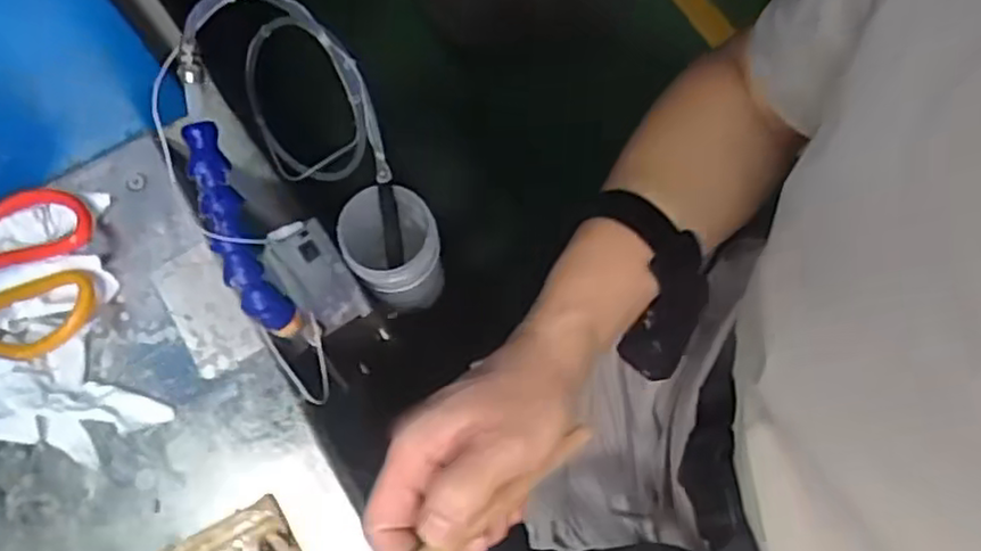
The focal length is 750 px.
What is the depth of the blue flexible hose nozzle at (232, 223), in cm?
44.8
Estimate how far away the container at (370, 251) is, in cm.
58.3
